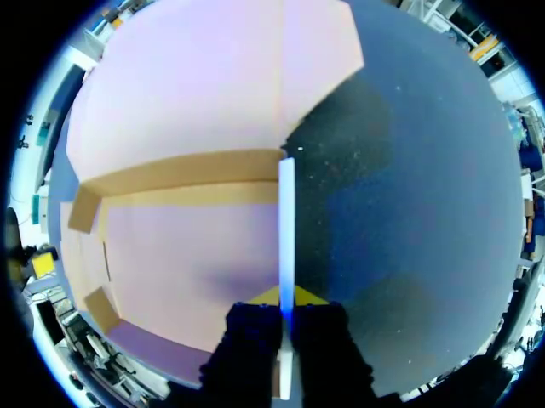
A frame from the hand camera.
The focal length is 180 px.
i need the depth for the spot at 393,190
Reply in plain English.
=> The spot at 393,190 has a depth from the camera of 10.5 centimetres.
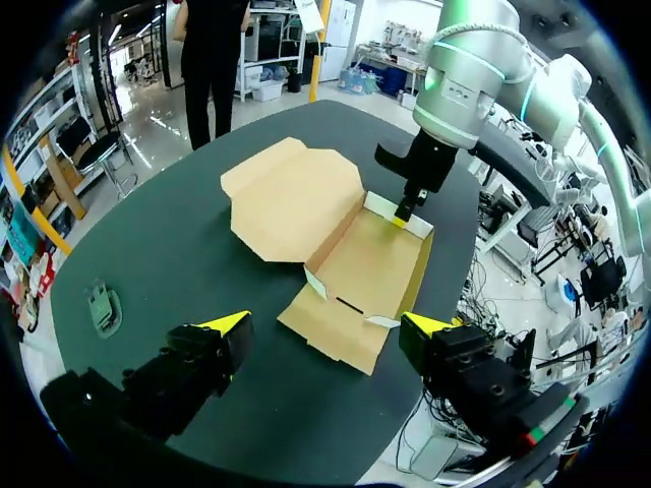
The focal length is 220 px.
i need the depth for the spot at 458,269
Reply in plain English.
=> The spot at 458,269 has a depth from the camera of 35.9 centimetres.
